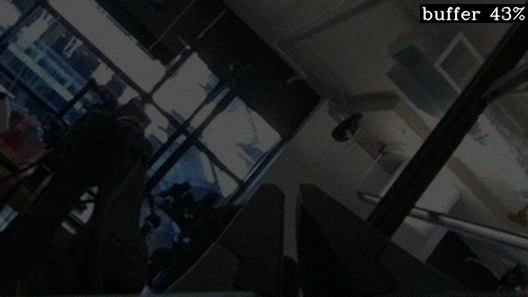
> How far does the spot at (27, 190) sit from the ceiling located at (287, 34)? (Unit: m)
3.72 metres.
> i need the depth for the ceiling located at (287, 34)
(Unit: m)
4.97 metres.
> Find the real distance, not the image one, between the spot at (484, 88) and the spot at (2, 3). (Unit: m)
4.48 metres.
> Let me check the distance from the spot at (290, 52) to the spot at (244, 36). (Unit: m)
0.55 metres.
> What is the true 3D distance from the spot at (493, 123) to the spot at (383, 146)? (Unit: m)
2.10 metres.
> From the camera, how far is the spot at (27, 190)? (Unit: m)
1.71 metres.
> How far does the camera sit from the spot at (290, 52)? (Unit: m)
5.22 metres.
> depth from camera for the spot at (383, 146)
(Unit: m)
5.33 metres.
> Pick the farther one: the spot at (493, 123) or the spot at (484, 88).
The spot at (493, 123).
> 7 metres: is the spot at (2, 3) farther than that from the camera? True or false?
False.
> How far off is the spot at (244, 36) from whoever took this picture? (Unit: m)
5.14 metres.
